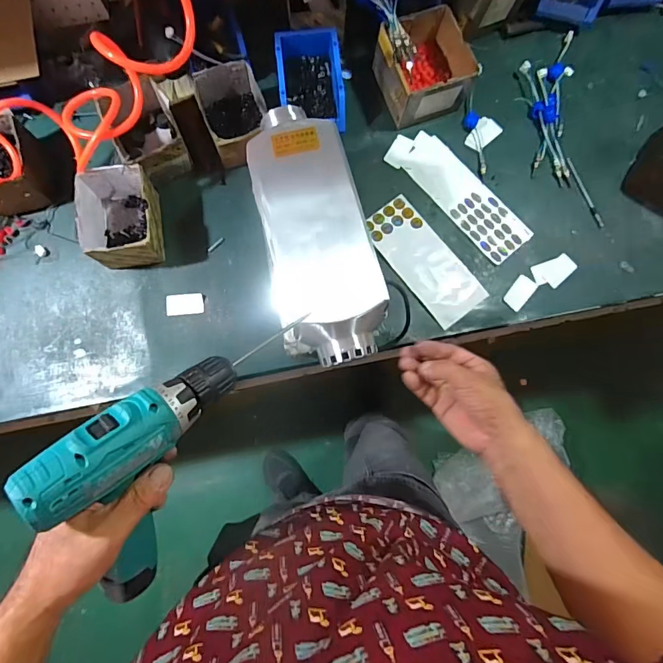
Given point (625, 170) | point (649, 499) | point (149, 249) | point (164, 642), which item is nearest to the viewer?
point (164, 642)

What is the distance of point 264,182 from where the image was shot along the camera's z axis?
0.565m

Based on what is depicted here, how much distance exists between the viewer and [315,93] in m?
0.791

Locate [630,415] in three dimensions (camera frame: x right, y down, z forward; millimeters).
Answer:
(1076, 295, 1628)

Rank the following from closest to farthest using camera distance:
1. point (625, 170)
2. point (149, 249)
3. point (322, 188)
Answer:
point (322, 188), point (149, 249), point (625, 170)

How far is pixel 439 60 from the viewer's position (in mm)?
804

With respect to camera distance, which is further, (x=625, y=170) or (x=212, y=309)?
(x=625, y=170)

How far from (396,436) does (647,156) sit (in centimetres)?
68.0

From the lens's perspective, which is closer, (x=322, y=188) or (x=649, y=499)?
(x=322, y=188)

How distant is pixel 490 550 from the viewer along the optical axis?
1366 millimetres

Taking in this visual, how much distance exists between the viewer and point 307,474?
1436 millimetres

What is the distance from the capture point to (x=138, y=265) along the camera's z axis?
743mm

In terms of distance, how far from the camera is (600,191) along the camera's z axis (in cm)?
81.5

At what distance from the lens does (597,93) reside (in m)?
0.838

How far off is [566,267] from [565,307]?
0.072m

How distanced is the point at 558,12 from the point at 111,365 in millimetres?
1056

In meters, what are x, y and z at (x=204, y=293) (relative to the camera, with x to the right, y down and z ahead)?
(-0.230, -0.071, 0.749)

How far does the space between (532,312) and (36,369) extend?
87.5 centimetres

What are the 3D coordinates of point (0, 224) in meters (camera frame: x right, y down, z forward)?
(-0.602, -0.195, 0.729)

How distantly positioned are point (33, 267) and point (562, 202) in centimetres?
97.6

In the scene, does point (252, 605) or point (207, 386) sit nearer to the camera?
point (252, 605)

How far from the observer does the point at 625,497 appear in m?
1.601

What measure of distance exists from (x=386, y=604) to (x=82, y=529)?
8.93 inches
